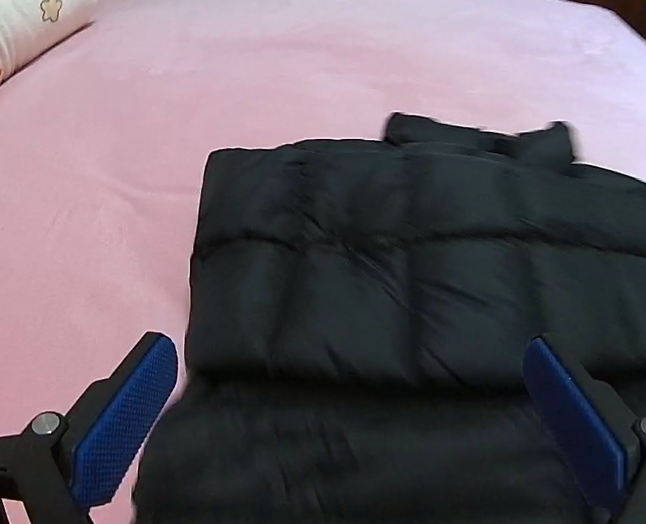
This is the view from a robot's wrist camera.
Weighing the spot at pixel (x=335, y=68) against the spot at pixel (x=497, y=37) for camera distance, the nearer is the spot at pixel (x=335, y=68).
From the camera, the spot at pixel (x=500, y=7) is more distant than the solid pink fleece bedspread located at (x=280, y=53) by 0.277 metres.
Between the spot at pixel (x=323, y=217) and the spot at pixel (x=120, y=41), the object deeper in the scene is the spot at pixel (x=120, y=41).
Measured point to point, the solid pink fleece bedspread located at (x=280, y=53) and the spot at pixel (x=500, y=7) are 0.682 metres apart.
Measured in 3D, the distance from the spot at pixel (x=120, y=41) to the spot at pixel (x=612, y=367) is 0.832 metres.
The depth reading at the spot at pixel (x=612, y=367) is 0.202 metres.
